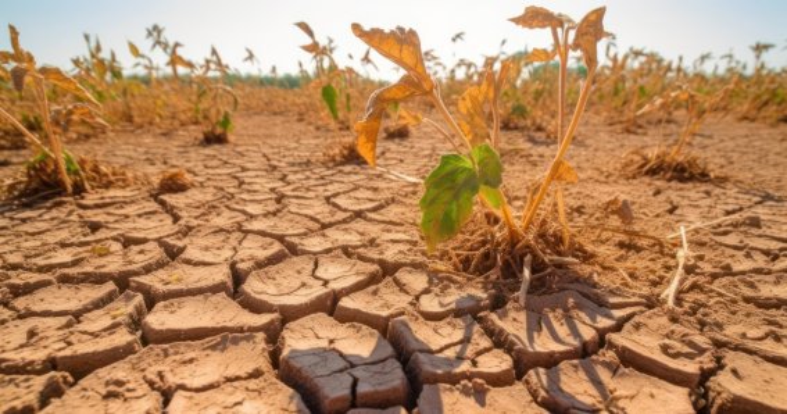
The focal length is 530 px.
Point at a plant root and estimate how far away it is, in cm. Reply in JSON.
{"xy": [668, 166], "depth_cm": 100.4}
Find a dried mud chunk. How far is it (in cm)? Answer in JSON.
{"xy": [204, 320], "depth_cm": 49.1}
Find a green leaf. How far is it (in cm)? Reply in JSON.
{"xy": [447, 199], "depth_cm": 45.8}
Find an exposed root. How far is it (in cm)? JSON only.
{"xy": [508, 253], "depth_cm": 57.1}
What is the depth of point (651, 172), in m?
1.014
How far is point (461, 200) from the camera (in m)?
0.455
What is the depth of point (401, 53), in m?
0.465
